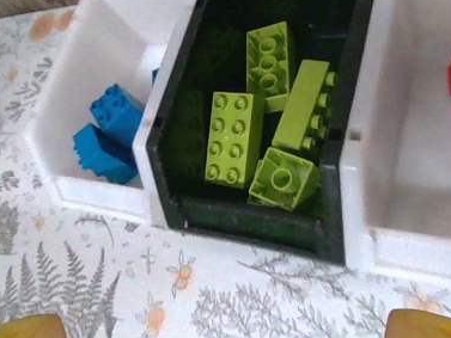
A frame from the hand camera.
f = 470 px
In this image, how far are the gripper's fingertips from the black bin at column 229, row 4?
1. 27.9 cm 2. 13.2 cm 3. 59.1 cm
1
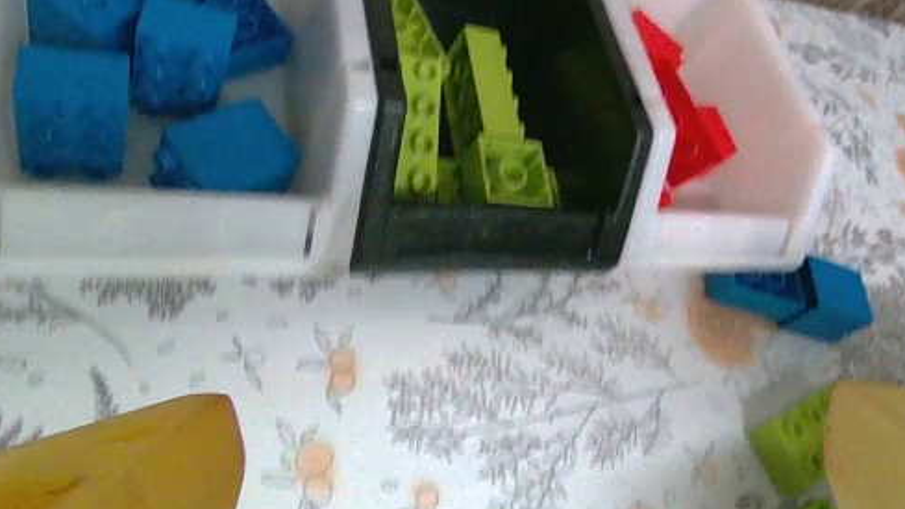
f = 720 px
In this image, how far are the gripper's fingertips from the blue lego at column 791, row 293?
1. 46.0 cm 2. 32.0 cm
2
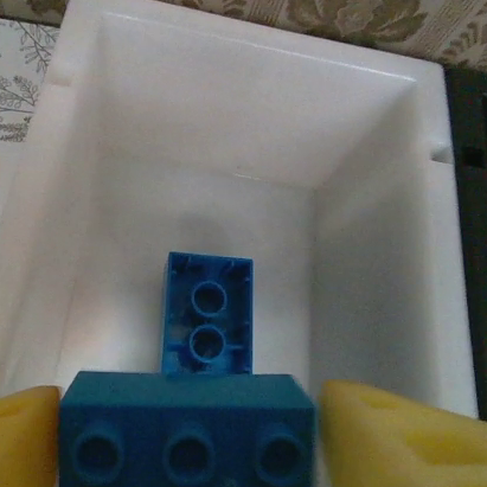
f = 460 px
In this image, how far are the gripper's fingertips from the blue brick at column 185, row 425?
1.4 cm
